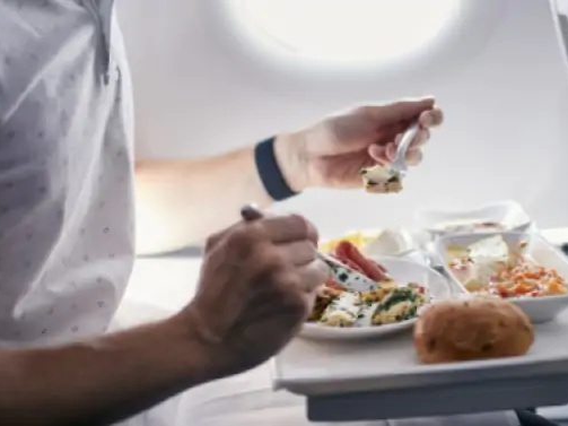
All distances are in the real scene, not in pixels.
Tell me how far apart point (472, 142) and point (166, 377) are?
955mm

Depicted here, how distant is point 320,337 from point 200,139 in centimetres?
73

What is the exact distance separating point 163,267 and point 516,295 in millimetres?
679

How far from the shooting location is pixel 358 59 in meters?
1.64

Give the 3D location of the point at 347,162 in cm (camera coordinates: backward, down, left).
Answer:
(-146, -7, -9)

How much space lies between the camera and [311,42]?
1.64m

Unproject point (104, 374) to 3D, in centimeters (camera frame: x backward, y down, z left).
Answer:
(-86, 13, 15)

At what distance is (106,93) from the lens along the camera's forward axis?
3.72ft

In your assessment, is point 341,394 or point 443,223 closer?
point 341,394

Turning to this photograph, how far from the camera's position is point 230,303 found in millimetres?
886

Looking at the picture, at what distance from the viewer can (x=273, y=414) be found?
3.63 ft

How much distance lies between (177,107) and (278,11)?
22 centimetres

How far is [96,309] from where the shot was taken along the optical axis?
1117 millimetres

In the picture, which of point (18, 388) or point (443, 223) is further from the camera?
point (443, 223)

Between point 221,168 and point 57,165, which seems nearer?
point 57,165

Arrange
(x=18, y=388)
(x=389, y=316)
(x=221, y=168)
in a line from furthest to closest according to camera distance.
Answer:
(x=221, y=168) > (x=389, y=316) > (x=18, y=388)

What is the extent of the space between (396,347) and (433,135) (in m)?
0.74

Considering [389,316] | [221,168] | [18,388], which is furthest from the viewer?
[221,168]

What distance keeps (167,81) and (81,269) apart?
0.62m

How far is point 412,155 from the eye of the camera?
4.53ft

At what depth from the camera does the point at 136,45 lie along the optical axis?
1646 millimetres

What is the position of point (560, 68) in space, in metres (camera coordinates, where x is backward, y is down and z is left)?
(-1.67, -0.23, -0.44)

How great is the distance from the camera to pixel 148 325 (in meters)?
0.91
